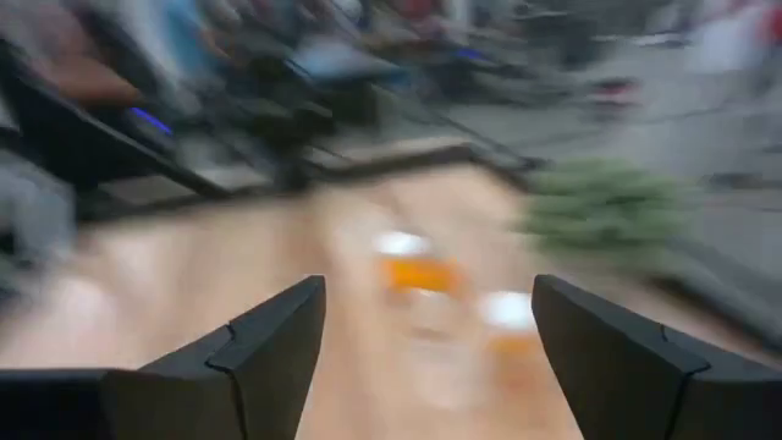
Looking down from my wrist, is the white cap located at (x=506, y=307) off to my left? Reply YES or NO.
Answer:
NO
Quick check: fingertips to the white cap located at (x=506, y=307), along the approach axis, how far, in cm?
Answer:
17.6 centimeters
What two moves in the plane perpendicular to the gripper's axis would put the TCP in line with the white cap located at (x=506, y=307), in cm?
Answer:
right by 7.9 centimeters / down by 11.8 centimeters
